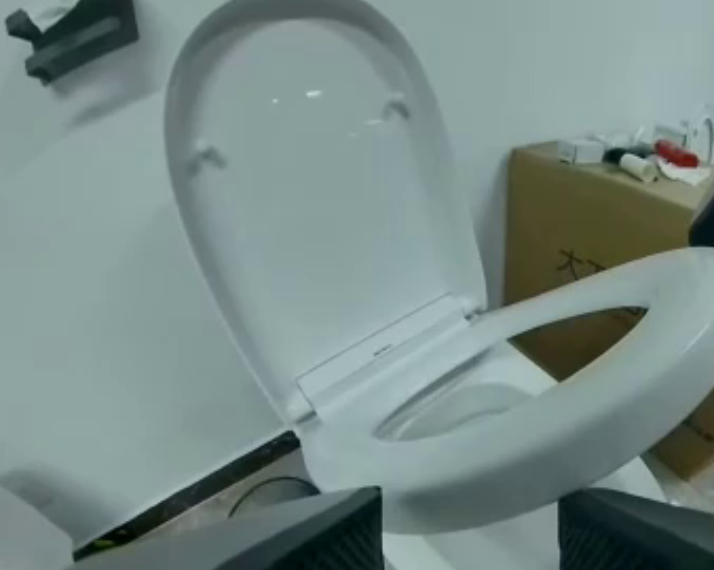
The spot at column 590, row 528 is how far from the camera in centimetres? Answer in a sentence. Its depth is about 4.6 cm.
Tell me the distance from the viewpoint to the spot at column 408, row 345. Report lengths in centimetres. Answer in a sentence. It's about 52.4 cm away.
Need depth of the spot at column 700, row 383 from the camera. Report lengths in centimetres. Tell me briefly. 5.8 cm, roughly.
How far does the camera sit from the spot at column 269, row 117 in centimetres? Tell me briefly. 40.7 cm from the camera.
What's the distance from my viewpoint to the spot at column 677, row 239 in centimetres? Tell me briefly. Close to 39.6 cm.
Give the depth of the spot at column 484, row 374 relative to the camera. Report lengths in centimetres. Tell me briefly. Around 46.2 cm.
Where along the depth axis is the spot at column 271, row 433, counting from the camera in centimetres? Answer in a sentence. I'd say 91.6 cm.
I need the actual distance from the spot at column 677, row 239 to the spot at column 590, row 528, not the on-screen one. Report lengths in centimetres. Tell me briefly. Straight line: 64.7 cm.
